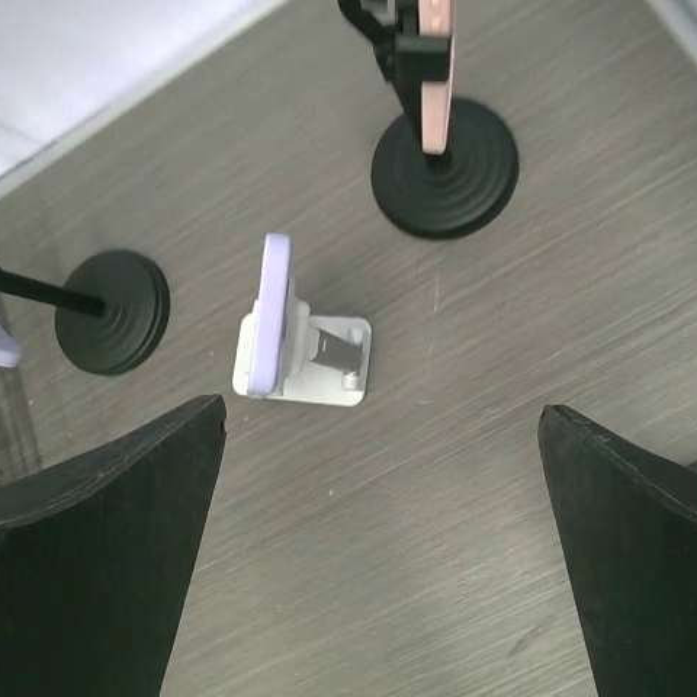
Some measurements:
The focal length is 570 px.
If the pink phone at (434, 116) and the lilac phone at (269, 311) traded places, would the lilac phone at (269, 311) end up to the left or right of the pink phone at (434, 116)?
right
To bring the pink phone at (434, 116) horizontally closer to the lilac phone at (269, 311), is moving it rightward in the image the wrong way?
yes
